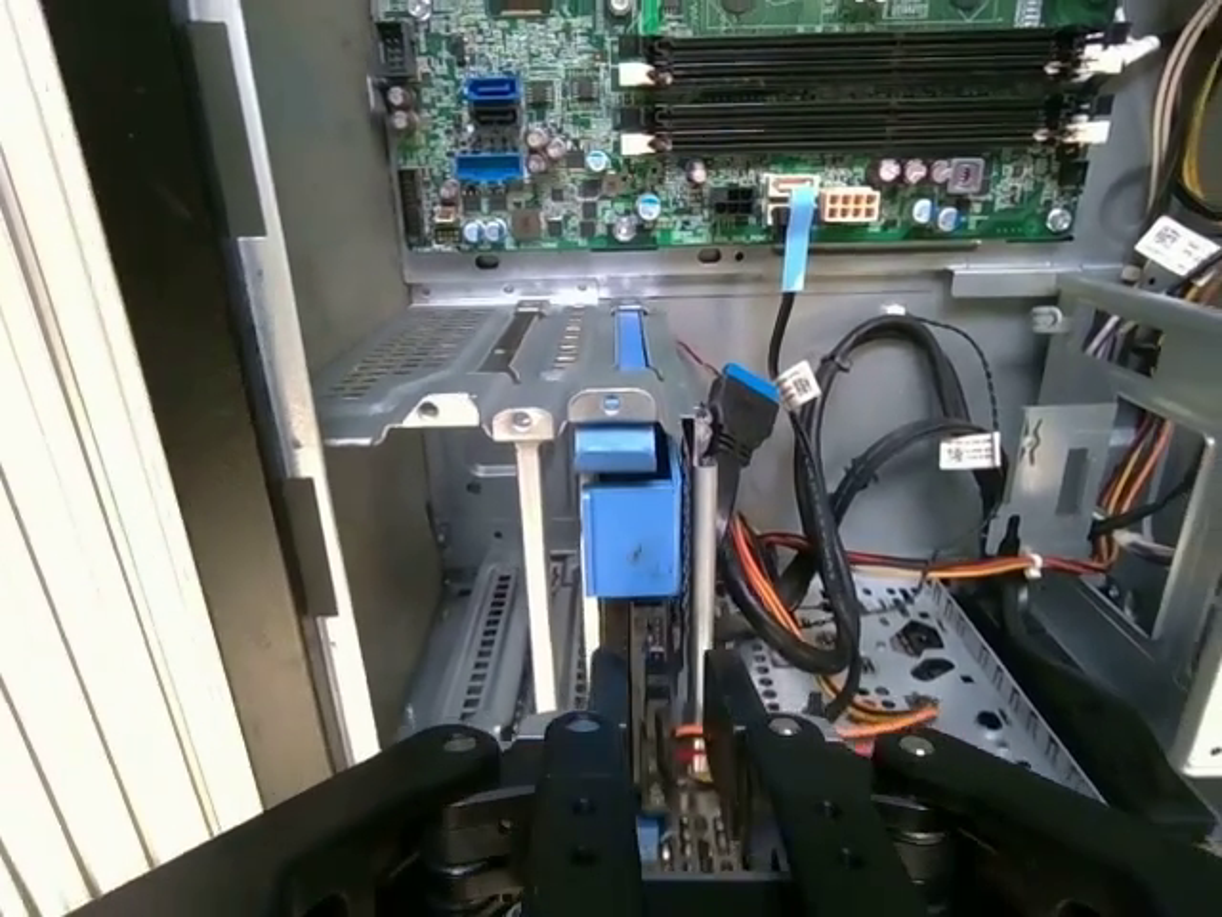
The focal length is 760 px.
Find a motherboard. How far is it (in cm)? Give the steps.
Pixel: (613, 125)
Opposite edges: (386, 126), (1104, 126)
Span in pixels = 1104 - 386 = 718 px
True span ~ 24.2 cm
Depth = focal length * true span / span in pixels = 760 * 24.2 / 718 = 25.6 cm
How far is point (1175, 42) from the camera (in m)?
0.260
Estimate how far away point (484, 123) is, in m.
0.262
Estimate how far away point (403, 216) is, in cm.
27.4
